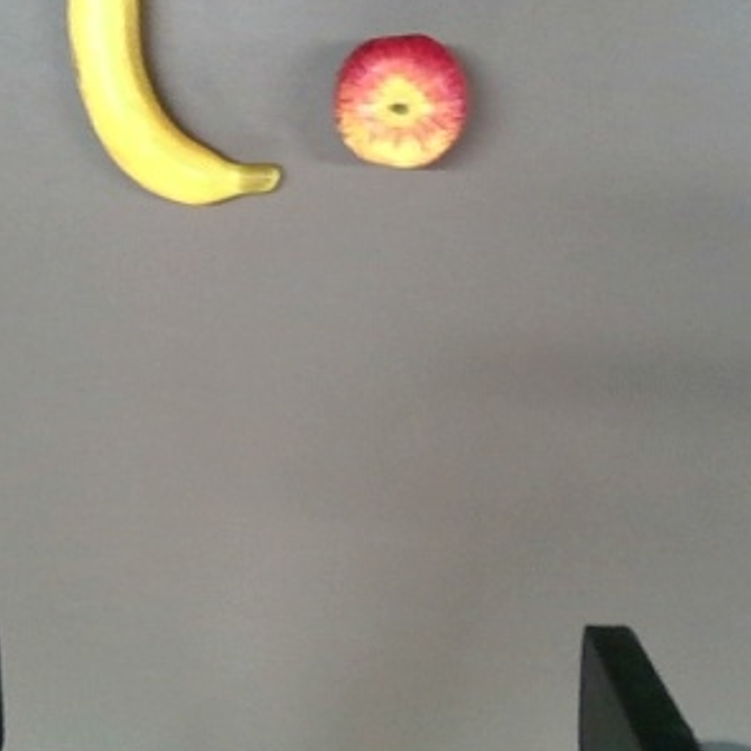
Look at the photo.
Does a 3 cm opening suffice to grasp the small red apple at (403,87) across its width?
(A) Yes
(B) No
(B) No
